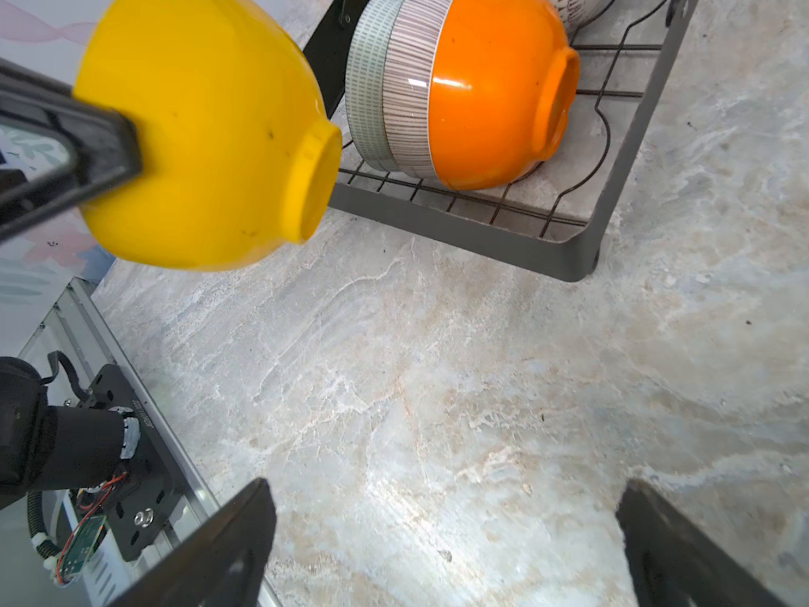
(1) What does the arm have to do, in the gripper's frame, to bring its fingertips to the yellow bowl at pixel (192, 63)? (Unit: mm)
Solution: 84 to the left, 96 up, 72 forward
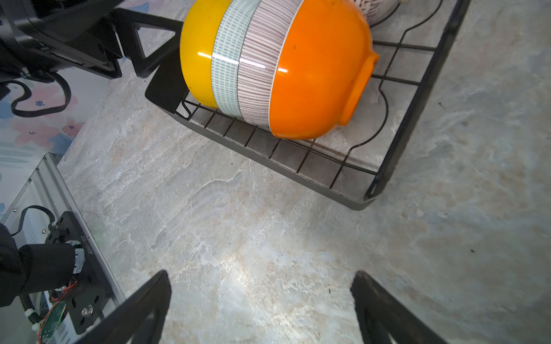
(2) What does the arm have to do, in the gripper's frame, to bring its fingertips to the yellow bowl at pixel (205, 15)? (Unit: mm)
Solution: 51 to the left, 126 up, 140 forward
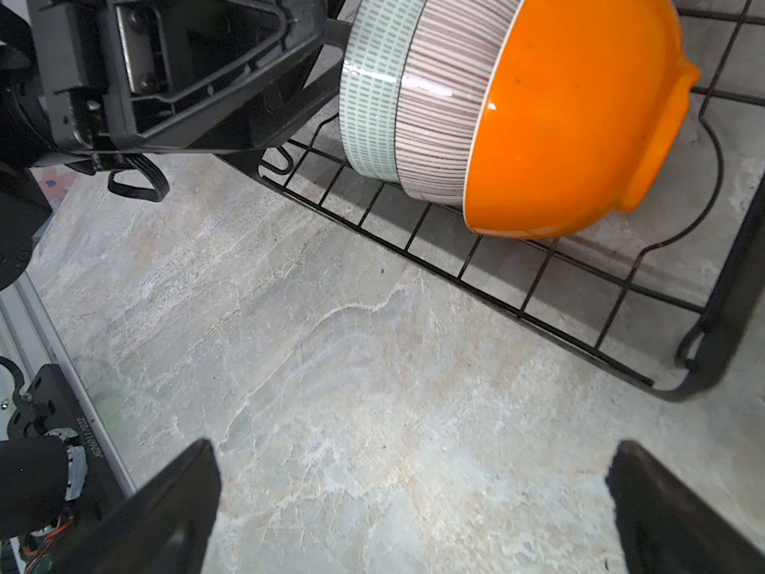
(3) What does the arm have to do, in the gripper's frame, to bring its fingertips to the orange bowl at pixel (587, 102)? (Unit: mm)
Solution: 55 to the right, 61 up, 80 forward
